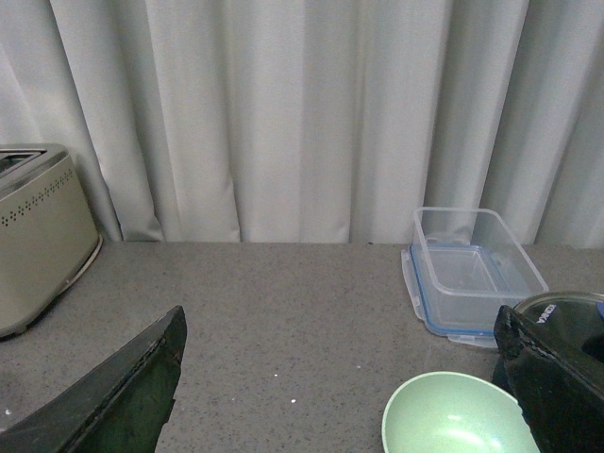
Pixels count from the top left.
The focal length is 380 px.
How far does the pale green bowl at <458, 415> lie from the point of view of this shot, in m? 0.352 metres
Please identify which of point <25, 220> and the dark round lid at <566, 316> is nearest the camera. The dark round lid at <566, 316>
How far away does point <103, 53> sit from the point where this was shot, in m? 0.487 metres
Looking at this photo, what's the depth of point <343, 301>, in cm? 51.6 centimetres
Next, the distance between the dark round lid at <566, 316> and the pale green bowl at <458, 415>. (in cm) 14.8 centimetres
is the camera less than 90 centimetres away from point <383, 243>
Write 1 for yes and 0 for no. 1
